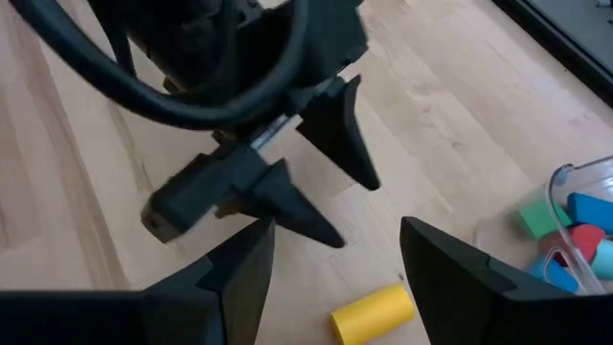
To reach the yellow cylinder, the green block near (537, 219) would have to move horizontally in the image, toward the left.
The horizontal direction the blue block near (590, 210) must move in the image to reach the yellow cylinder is left.
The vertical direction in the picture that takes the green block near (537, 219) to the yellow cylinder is down.
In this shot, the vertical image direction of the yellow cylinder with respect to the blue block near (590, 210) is down.
